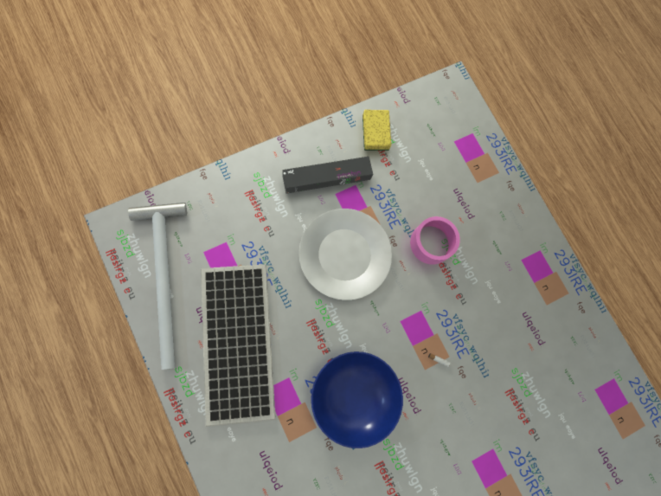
At what distance from the camera does the surface at x=157, y=9 appear in millimeters? Number only.

2023

Give me the direct distance from the hammer at pixel x=162, y=271 to the sponge at pixel x=376, y=130. [millimeters] Number only.

537

Which object lies further away from the lens, the surface at x=98, y=317 or the plate at pixel x=345, y=254?

surface at x=98, y=317

Judging from the image, how far is the keyboard at pixel x=236, y=345 from the plate at pixel x=345, y=254 in millimeters? Number only.

287

From where this photo was taken, how far away is the sponge at pixel x=376, y=130 in millimeters? Number only.

1080

The surface at x=260, y=126 is it farther from camera than the surface at x=529, y=493?

yes

Range to the hammer at pixel x=162, y=271 in millimeters? Number only.

969

